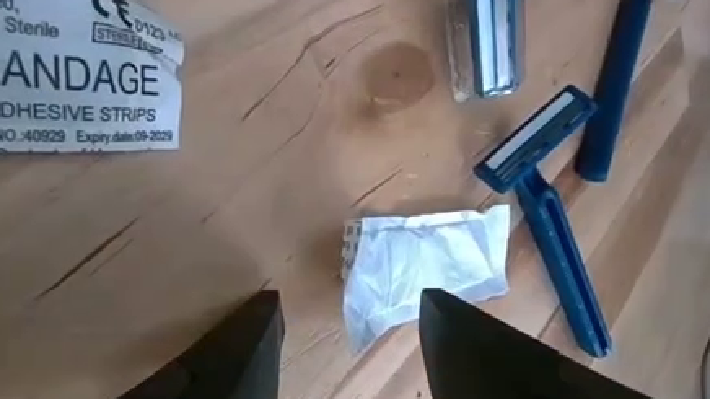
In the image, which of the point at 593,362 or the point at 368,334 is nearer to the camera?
the point at 368,334

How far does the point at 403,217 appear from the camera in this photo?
0.385 feet

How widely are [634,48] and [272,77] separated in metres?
0.142

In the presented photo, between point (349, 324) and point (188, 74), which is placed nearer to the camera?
point (188, 74)

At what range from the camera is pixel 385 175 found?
0.374ft

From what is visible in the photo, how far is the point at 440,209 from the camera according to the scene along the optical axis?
0.420 ft

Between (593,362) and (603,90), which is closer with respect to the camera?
(603,90)

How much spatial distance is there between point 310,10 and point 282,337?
0.060 metres

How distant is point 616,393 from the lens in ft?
0.216

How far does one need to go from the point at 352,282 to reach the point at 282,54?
0.148ft

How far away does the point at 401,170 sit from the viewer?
0.117 metres

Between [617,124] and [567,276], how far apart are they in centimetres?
5.3

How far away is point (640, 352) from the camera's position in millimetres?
238

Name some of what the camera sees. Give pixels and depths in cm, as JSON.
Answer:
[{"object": "small white sachet", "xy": [424, 267], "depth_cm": 12.0}]

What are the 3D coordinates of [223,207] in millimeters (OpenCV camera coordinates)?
(-22, 1, 87)

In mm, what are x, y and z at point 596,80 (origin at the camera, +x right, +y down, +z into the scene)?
(78, -38, 179)

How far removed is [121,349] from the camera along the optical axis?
77mm

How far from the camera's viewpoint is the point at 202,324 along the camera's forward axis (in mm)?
86
